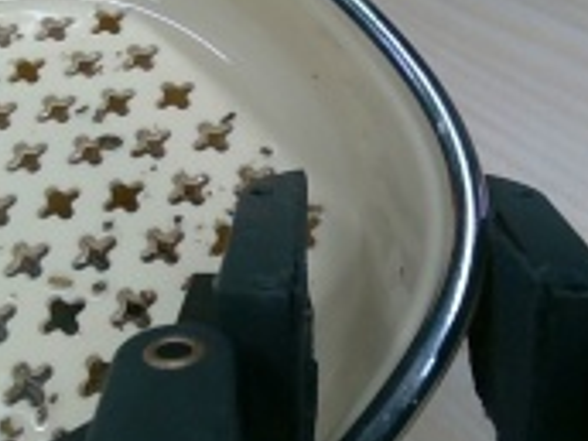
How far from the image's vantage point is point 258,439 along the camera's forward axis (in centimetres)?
7.8

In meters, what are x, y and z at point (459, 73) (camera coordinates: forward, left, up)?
(0.263, -0.060, 0.053)

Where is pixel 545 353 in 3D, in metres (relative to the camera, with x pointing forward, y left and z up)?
(0.074, -0.025, -0.013)

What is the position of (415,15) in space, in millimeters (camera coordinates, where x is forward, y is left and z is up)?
(279, -47, 79)

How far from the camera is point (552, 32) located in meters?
0.268

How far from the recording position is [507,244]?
84 mm

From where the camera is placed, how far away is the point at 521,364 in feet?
0.258

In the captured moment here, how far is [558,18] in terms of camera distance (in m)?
0.271

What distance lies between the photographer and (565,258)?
3.12 inches

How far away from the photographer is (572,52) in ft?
0.860

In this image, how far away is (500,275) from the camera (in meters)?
0.085

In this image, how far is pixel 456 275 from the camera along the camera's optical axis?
88 mm
